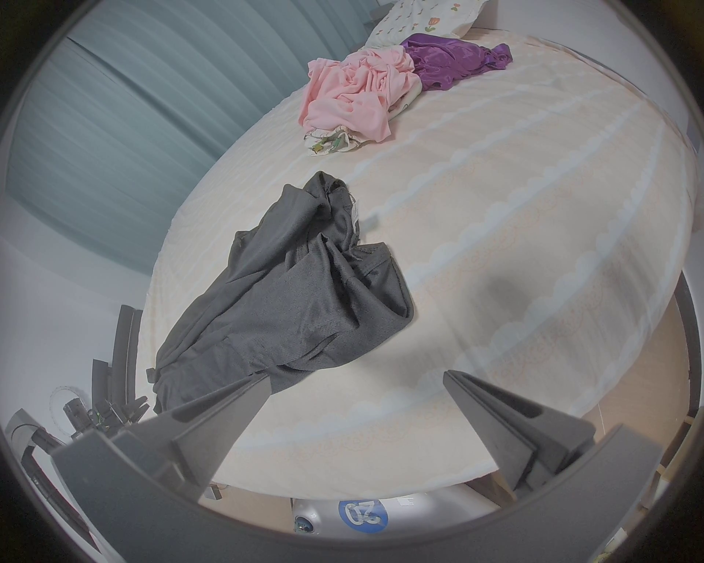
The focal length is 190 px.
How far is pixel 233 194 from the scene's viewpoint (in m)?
0.416

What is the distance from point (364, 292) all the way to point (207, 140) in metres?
1.683

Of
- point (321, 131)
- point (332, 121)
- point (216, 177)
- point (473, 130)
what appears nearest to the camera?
point (473, 130)

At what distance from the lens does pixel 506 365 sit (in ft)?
0.311

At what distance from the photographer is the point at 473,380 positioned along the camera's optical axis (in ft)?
0.227

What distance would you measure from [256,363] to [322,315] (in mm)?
92

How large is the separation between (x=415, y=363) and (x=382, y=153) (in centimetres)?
23.7

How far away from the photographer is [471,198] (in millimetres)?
142

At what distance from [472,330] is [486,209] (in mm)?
100

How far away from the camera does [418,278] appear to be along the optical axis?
0.142m

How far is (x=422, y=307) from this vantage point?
0.134 meters

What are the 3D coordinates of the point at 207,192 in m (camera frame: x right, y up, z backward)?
(-0.607, 0.376, -0.633)

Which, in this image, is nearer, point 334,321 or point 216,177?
point 334,321

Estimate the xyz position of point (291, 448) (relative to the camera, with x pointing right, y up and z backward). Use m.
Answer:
(-0.055, -0.153, -0.135)

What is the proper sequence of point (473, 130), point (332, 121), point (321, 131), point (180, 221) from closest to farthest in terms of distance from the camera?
point (473, 130)
point (332, 121)
point (321, 131)
point (180, 221)

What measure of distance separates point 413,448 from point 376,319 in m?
0.097

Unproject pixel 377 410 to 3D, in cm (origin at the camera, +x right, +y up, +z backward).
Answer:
(1.9, -9.3, -12.1)

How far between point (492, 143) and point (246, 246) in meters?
0.346

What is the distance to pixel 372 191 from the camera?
7.70 inches

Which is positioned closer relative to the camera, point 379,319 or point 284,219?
point 379,319

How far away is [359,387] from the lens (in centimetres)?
13.2

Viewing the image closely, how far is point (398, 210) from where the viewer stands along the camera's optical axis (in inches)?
6.77

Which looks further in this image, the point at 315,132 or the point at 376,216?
the point at 315,132
